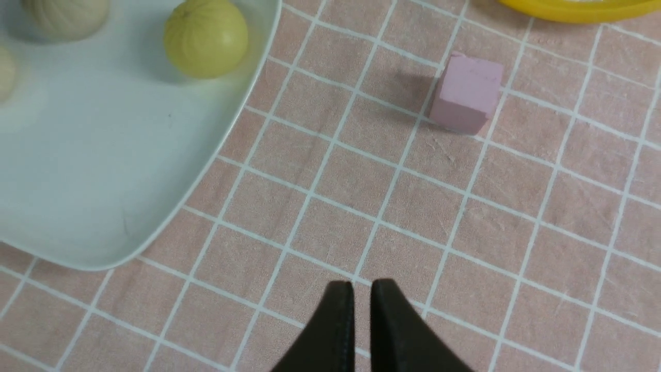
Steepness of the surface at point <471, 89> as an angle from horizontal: 2 deg
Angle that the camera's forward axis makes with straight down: 15 deg
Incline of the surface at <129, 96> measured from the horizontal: 1 deg
